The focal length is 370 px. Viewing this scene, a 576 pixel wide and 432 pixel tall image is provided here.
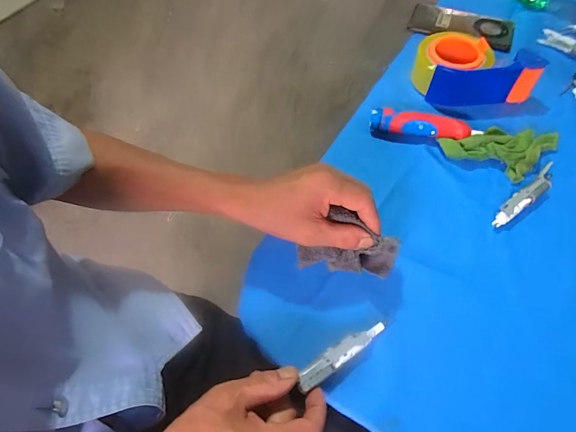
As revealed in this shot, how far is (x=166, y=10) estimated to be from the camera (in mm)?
1834

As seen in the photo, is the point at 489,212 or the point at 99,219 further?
the point at 99,219

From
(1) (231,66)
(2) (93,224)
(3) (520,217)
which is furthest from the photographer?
(1) (231,66)

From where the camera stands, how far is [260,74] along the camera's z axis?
5.614 ft

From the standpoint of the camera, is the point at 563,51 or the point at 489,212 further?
the point at 563,51

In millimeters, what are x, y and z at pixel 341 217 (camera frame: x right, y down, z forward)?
(54, 2, 370)

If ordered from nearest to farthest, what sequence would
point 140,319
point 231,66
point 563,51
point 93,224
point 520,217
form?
point 140,319
point 520,217
point 563,51
point 93,224
point 231,66

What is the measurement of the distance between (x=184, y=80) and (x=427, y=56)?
122.7 centimetres

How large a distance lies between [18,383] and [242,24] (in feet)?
6.25

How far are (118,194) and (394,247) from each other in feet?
0.95

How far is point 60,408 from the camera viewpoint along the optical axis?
1.031 ft

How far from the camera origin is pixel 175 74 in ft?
5.17

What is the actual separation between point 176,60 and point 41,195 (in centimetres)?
153.3

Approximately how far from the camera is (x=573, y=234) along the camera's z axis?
1.425ft

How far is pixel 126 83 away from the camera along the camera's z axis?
5.214ft

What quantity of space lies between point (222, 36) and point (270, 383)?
1.87 m

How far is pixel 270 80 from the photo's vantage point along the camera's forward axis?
1707 mm

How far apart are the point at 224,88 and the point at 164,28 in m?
0.64

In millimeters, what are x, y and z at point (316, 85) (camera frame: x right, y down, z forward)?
(129, -588, 1673)

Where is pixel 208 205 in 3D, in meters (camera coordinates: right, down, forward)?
(-0.080, -0.011, 0.374)

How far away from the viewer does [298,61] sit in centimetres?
168.3

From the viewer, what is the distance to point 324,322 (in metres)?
0.39

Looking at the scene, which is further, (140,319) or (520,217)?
(520,217)
